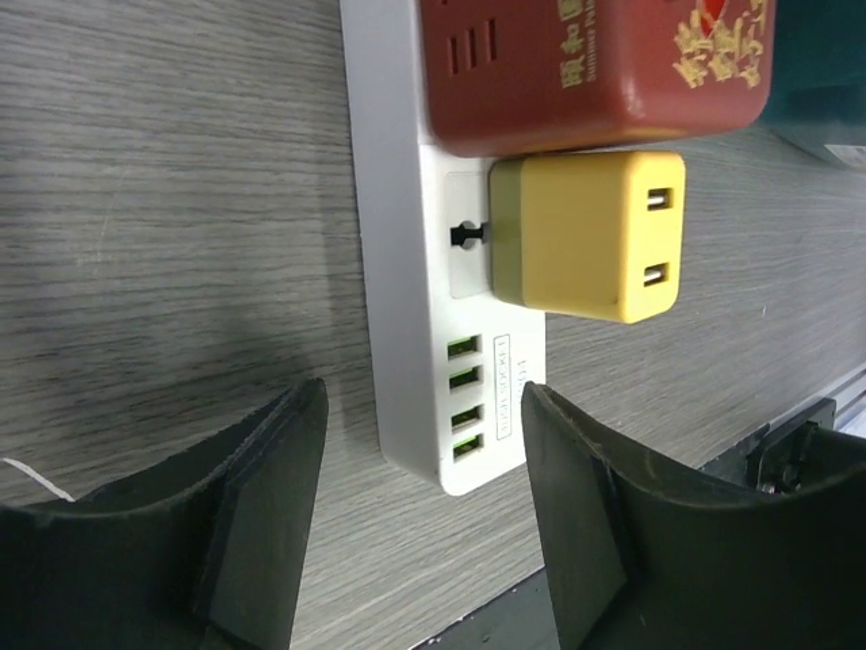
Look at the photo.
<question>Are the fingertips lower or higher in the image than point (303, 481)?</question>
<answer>Higher.</answer>
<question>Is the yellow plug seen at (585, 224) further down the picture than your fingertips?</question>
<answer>No.</answer>
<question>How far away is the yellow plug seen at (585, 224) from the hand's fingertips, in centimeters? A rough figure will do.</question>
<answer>6 cm.</answer>
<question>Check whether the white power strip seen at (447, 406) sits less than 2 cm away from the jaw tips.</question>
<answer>Yes.</answer>
